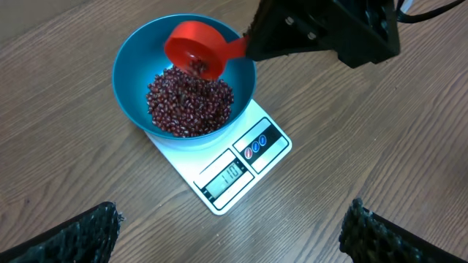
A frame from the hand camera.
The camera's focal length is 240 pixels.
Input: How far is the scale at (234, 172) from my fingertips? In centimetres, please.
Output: 23.5
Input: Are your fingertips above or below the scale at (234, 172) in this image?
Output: below
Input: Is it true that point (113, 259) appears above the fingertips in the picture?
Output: no
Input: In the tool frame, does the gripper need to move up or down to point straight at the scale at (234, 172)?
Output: down
